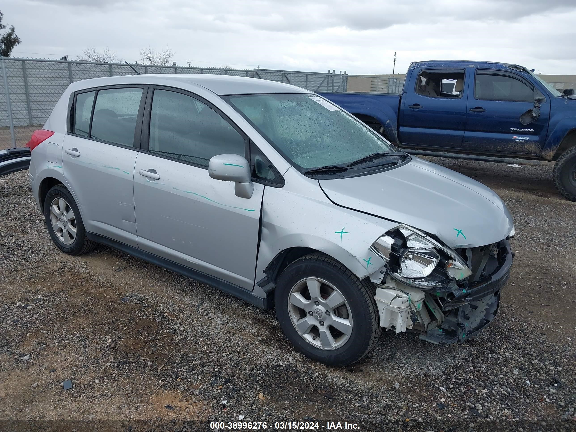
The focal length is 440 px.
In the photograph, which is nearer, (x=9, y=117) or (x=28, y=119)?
(x=9, y=117)

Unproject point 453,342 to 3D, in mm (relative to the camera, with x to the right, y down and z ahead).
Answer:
(1016, 773, 2725)

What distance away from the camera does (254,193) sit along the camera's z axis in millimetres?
2980

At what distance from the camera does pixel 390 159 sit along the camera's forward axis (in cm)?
360

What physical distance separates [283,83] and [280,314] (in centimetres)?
213

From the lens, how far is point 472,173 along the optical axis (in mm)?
9078

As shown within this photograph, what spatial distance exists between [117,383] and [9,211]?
4296mm

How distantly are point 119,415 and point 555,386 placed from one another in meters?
2.66

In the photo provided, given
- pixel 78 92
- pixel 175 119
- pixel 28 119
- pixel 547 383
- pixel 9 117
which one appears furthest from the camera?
pixel 28 119

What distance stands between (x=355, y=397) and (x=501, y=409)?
0.85 metres

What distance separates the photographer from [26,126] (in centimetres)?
1310

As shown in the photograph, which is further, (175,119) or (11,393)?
(175,119)

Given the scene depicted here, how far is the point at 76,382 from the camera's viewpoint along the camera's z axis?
9.05 ft

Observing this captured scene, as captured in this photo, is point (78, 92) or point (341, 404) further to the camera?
point (78, 92)

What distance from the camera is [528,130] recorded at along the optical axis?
24.2ft

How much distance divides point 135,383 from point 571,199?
23.8 feet

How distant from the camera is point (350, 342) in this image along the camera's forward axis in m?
2.75

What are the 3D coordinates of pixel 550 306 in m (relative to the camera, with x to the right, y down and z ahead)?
(2.27, 0.78, 3.84)

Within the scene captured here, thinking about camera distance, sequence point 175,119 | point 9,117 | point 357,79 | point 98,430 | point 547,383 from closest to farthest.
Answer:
point 98,430, point 547,383, point 175,119, point 9,117, point 357,79

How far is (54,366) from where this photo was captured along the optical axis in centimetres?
290

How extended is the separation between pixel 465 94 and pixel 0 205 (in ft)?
24.6

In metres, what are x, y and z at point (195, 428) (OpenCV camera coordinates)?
(-0.50, 1.15, 2.42)

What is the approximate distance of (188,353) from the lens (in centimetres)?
306
